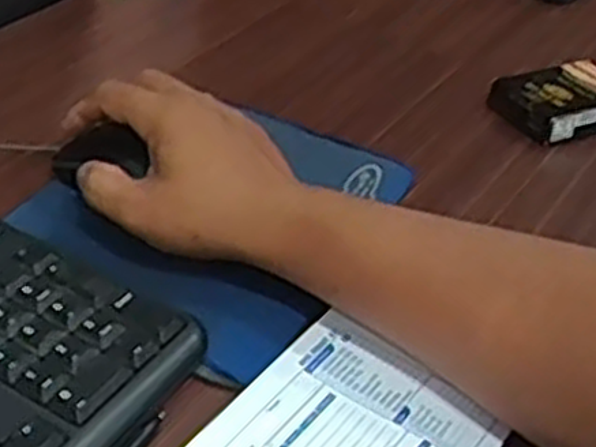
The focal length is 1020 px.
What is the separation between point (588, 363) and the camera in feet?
1.402

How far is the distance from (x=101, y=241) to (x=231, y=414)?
0.135m

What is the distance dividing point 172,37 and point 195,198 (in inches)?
13.81

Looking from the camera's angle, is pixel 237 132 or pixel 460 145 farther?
pixel 460 145

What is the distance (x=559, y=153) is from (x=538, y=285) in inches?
9.93

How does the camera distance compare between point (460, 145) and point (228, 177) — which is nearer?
point (228, 177)

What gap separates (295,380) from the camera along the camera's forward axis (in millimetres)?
484

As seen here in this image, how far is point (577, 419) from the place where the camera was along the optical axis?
0.435 meters

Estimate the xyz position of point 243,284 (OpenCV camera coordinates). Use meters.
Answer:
(-0.028, 0.031, 0.522)

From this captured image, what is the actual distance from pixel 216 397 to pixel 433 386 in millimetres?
101

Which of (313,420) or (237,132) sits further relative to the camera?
(237,132)

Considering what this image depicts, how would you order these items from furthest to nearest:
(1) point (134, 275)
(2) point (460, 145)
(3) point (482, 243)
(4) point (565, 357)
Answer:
1. (2) point (460, 145)
2. (1) point (134, 275)
3. (3) point (482, 243)
4. (4) point (565, 357)

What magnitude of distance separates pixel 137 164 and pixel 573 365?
0.248 metres

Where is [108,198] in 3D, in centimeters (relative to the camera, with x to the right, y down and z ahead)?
(-9.7, -1.3, 52.2)

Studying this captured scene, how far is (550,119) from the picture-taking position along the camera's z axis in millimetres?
664

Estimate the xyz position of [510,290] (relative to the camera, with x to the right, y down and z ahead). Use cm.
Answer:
(9.3, 2.9, 45.1)

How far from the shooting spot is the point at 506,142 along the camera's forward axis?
0.682 metres

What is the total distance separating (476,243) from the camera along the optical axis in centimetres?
47.5

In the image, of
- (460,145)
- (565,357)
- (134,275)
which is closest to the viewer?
(565,357)

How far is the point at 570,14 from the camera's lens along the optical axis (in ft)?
2.946

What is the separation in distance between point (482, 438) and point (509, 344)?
0.051 m

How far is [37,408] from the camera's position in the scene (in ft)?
1.425

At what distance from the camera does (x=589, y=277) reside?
0.447m
